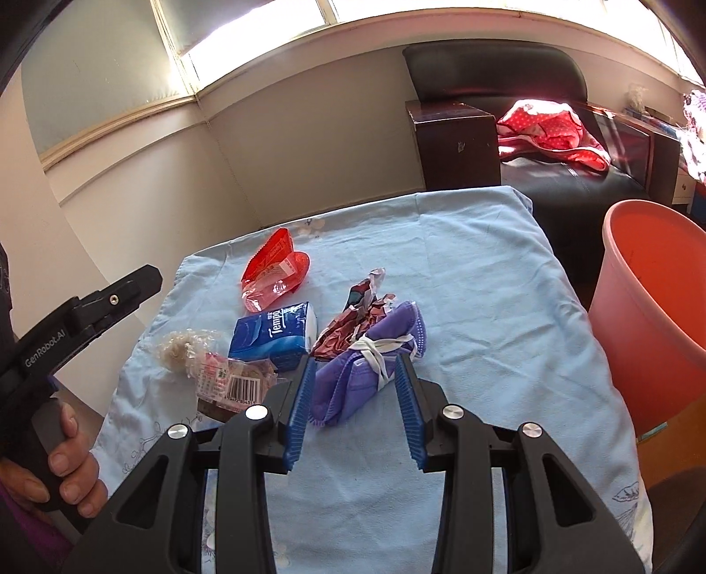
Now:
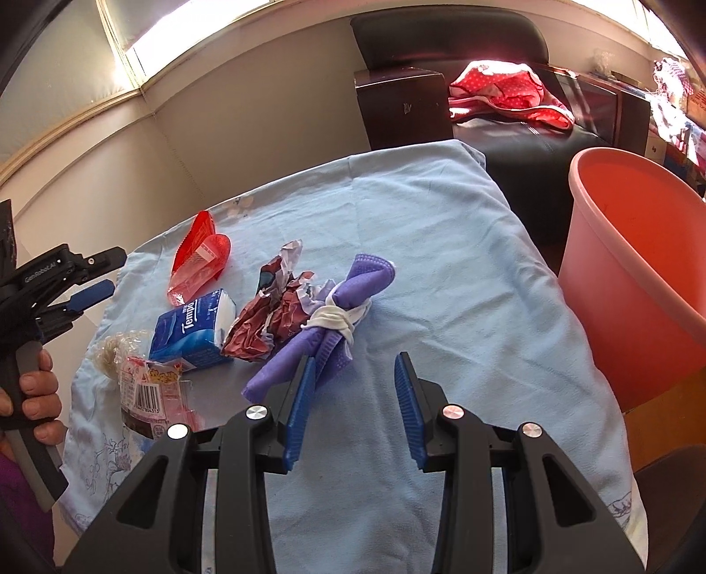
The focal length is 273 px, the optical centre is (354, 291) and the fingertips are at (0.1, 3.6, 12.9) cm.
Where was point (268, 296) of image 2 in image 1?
[356, 311]
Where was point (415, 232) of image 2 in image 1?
[476, 269]
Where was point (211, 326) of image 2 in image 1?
[301, 334]
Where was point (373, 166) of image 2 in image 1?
[437, 205]
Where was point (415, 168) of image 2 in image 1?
[474, 211]
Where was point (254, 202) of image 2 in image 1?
[326, 225]
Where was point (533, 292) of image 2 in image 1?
[569, 324]
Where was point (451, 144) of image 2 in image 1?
[505, 190]
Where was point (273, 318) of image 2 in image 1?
[361, 328]
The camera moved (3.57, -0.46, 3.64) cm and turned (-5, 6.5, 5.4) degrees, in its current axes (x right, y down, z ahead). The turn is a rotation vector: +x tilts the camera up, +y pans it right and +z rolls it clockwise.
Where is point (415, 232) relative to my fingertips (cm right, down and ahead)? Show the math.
In image 1: (476, 269)
Lens distortion: too large to triangulate
Depth by eye ≈ 20.4 cm
Right of the camera ≈ 4.7 cm
Down from the camera ≈ -4.6 cm
Offset = (right, down, depth) - fingertips = (4.7, -4.6, 20.4) - (0.1, 3.6, 12.9) = (4.6, -8.2, 7.5) cm
Is that point where the fingertips would close? no
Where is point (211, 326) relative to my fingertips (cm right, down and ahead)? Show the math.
In image 1: (301, 334)
Lens distortion: too large to triangulate
Depth by eye ≈ 16.5 cm
Right of the camera ≈ -9.6 cm
Down from the camera ≈ 2.4 cm
Offset = (right, down, depth) - fingertips = (-9.6, 2.4, 16.5) - (0.1, 3.6, 12.9) = (-9.7, -1.2, 3.6) cm
Is that point where the fingertips would close? no
